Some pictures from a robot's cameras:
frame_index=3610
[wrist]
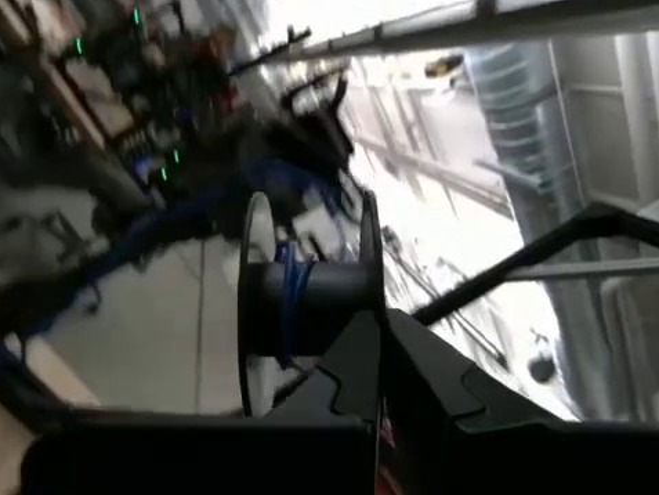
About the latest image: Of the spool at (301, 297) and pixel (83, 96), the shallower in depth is the spool at (301, 297).
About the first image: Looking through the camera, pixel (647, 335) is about 281 cm away.
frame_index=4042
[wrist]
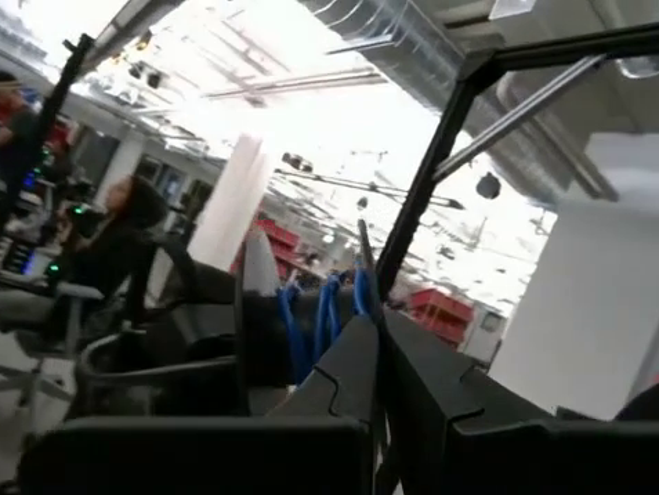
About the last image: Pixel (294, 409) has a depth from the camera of 6 cm.
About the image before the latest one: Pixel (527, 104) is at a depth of 250 cm.
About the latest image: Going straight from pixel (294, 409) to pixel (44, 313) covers 233 cm.
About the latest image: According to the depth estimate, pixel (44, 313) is 199 cm from the camera.
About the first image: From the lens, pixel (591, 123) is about 257 cm away.
